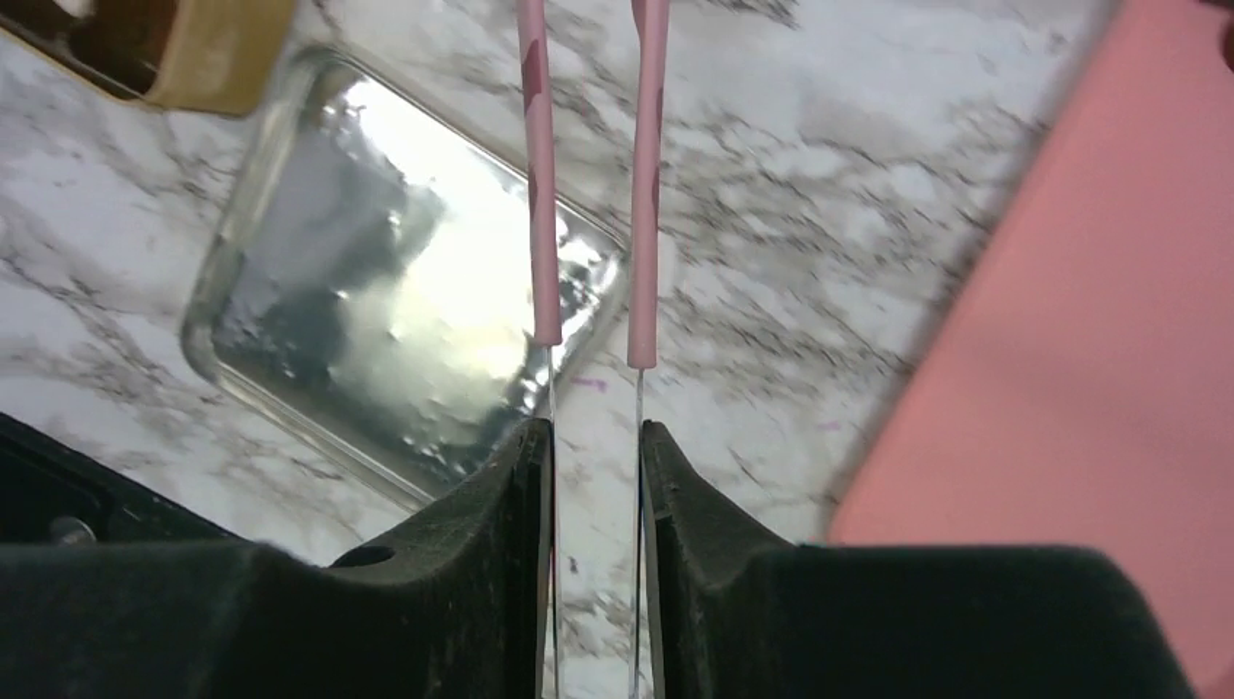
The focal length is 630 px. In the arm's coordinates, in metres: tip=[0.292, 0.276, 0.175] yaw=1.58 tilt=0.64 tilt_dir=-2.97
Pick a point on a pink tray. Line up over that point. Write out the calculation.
Pink tray: pixel (1055, 440)
Going straight down, the gripper lands at: (650, 314)
Gap right in the image ≈ 0.191 m
Gap up in the image ≈ -0.058 m
Image right, in the arm's axes = (cos(yaw), sin(yaw)) = (cos(1.58), sin(1.58)) = (-0.009, 1.000)
Image up, in the arm's axes = (-sin(yaw), cos(yaw)) = (-1.000, -0.009)
Move = gap right × image right + gap up × image up = 0.191 × (-0.009, 1.000) + (-0.058) × (-1.000, -0.009) = (0.056, 0.192) m
Target = tip + move = (0.292, 0.276) + (0.056, 0.192) = (0.348, 0.468) m
Distance to move = √(0.056² + 0.192²) = 0.200 m
Lined up to begin with (within 0.02 m)? 0.200 ≥ 0.02, so no
